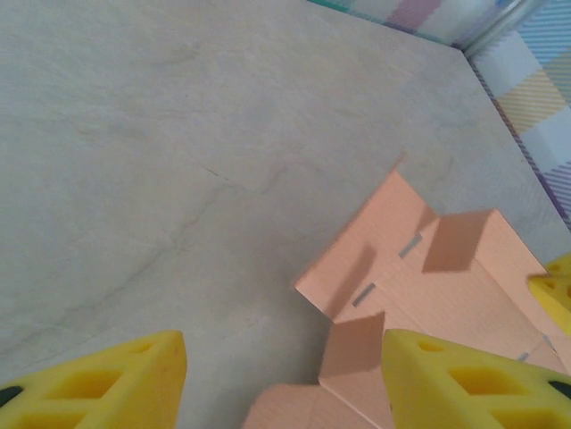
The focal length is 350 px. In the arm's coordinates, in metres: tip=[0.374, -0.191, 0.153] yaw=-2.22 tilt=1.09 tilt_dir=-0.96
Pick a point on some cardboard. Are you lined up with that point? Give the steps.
Cardboard: at (407, 267)
Where the gripper would land if lowered straight down: (162, 391)
Error right in the image ~ 0.131 m
Error up in the image ~ 0.072 m
Image right, in the arm's axes = (cos(yaw), sin(yaw)) = (cos(-2.22), sin(-2.22)) = (-0.605, -0.797)
Image up, in the arm's axes = (-sin(yaw), cos(yaw)) = (0.797, -0.605)
Move = error right * image right + error up * image up = 0.131 * (-0.605, -0.797) + 0.072 * (0.797, -0.605) = (-0.022, -0.148) m
Goal = tip + move = (0.374, -0.191) + (-0.022, -0.148) = (0.352, -0.339) m
Distance to move = sqrt((-0.022)**2 + (-0.148)**2) = 0.150 m
Lined up (within 0.02 m)? 0.150 >= 0.02, so no
